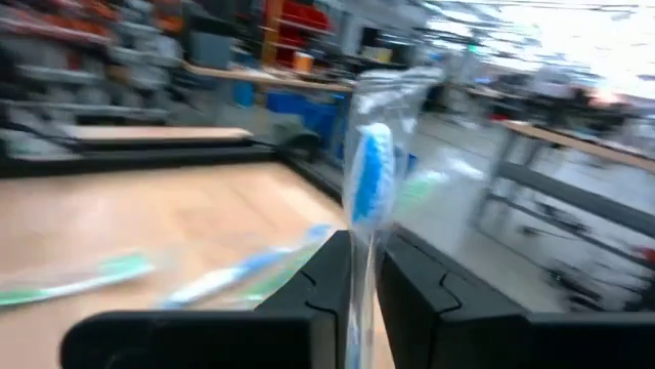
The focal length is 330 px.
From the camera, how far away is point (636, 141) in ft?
6.58

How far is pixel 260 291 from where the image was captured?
0.920 ft

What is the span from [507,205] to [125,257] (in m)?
2.96

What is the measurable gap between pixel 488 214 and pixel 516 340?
10.358 ft

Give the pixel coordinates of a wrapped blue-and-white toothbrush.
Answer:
[370,185]

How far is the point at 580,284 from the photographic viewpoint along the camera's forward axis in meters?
2.03

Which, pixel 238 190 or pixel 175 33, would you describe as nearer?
pixel 238 190

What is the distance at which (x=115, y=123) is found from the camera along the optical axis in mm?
1720

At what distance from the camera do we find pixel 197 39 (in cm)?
178.9

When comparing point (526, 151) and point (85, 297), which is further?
point (526, 151)

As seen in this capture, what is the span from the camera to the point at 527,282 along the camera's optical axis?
2003mm

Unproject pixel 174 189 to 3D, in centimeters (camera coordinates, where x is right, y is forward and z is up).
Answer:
(-19.4, 41.3, -0.4)

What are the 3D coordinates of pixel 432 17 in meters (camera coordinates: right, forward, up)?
(1.640, 5.202, 2.653)

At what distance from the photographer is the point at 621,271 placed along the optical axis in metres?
2.19

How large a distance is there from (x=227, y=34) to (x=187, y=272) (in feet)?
6.35

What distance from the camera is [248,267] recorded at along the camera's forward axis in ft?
0.99

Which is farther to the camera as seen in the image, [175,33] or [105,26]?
[175,33]

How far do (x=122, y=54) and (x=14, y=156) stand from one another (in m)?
1.55
